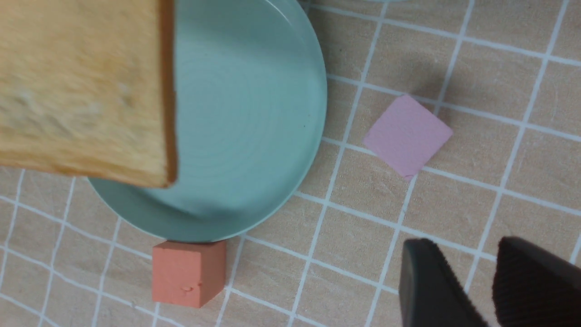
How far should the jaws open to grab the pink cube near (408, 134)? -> 0.034m.
